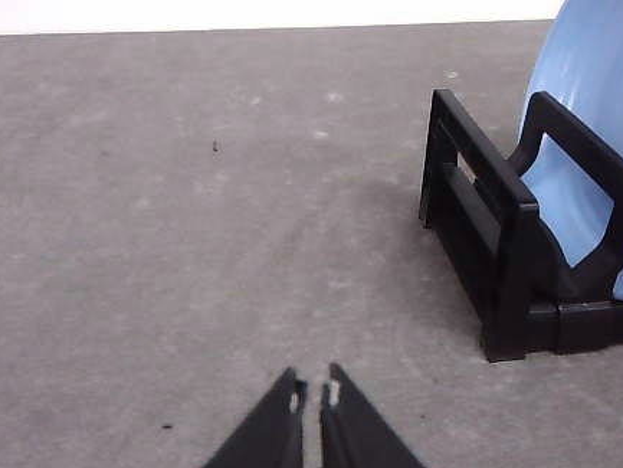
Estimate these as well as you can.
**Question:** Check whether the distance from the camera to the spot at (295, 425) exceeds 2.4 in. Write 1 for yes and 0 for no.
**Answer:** 1

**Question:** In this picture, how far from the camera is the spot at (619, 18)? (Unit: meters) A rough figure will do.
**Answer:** 0.35 m.

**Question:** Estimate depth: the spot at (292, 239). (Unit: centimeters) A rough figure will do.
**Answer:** 36 cm.

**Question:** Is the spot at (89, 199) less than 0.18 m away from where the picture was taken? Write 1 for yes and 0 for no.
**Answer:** 0

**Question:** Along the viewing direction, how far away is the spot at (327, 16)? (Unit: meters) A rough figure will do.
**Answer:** 0.70 m.

